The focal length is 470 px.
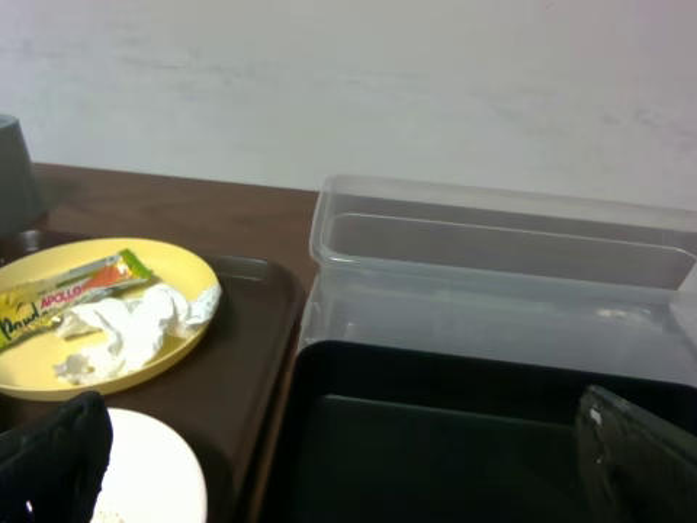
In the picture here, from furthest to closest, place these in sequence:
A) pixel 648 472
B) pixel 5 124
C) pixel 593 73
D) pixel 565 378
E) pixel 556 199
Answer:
pixel 593 73
pixel 5 124
pixel 556 199
pixel 565 378
pixel 648 472

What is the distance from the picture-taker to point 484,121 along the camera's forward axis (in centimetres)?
56.3

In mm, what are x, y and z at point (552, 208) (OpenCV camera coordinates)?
(169, -44, 395)

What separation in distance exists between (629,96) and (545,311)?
0.374m

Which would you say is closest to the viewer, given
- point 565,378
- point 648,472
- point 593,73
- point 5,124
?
point 648,472

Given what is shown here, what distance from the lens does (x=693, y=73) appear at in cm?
52.3

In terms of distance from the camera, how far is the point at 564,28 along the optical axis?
50.7 centimetres

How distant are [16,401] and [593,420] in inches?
12.73

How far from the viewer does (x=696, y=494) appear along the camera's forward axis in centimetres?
6.7

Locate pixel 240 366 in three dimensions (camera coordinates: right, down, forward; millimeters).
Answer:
(-77, 75, 333)

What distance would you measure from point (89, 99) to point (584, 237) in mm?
580

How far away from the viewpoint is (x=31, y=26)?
1.751 feet

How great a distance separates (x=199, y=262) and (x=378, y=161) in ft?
0.933

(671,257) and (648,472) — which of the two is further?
(671,257)

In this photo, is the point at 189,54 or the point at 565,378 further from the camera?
the point at 189,54

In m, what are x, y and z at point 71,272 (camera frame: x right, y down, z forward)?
(-0.226, 0.009, 0.377)

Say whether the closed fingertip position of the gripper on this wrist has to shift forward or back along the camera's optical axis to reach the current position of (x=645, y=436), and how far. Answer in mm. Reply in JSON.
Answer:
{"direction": "back", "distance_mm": 17}

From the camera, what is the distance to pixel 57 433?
0.077 meters

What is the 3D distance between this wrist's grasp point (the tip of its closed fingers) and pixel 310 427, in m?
0.212

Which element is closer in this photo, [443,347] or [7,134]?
[443,347]

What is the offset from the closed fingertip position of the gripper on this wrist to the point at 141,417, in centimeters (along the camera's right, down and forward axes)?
(-9.9, 4.3, 13.3)

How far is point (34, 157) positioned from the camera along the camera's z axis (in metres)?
0.618

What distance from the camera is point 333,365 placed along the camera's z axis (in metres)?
0.312

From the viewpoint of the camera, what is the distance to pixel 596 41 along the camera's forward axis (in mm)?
512

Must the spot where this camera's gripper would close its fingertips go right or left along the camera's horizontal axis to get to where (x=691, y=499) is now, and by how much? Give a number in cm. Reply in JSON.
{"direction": "right", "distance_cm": 5.2}

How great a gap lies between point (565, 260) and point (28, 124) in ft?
2.155

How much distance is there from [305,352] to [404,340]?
7.2 centimetres
